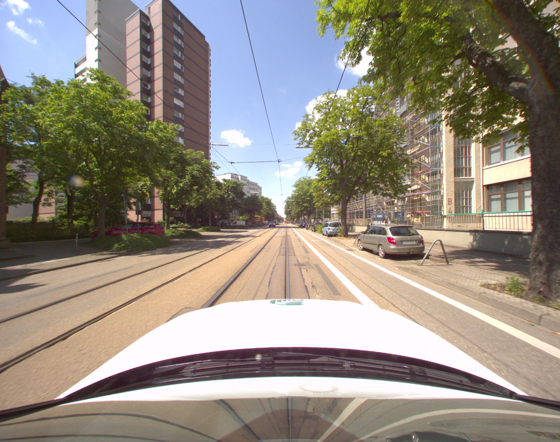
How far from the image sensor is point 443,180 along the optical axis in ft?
63.8

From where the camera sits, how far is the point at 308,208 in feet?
153

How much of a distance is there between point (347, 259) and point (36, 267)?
11640 mm

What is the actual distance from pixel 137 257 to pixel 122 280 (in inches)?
191

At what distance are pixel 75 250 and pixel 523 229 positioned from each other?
29961 millimetres

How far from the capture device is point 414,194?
2298 centimetres

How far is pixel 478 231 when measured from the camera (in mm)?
9676

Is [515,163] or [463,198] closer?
[515,163]

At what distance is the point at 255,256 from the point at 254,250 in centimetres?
201

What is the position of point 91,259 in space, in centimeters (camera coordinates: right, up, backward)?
(-853, -174, -930)

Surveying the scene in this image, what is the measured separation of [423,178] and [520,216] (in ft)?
26.5

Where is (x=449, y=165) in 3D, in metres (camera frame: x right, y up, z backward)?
(15.15, 4.87, -19.13)

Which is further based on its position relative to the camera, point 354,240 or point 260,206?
point 260,206

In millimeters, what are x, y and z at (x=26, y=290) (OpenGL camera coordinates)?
(-6123, -1659, -4985)

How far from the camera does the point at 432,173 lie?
21.1m

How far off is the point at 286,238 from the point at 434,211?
1388cm

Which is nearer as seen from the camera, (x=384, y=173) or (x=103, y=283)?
(x=103, y=283)

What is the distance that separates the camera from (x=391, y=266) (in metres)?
7.62

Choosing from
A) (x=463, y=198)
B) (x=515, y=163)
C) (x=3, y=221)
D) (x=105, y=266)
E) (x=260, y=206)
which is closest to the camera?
(x=105, y=266)

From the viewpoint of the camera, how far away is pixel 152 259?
29.6 ft

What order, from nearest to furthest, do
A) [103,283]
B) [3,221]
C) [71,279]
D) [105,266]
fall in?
1. [103,283]
2. [71,279]
3. [105,266]
4. [3,221]

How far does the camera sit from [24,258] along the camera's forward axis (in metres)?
8.75

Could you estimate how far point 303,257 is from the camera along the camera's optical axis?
8989 millimetres
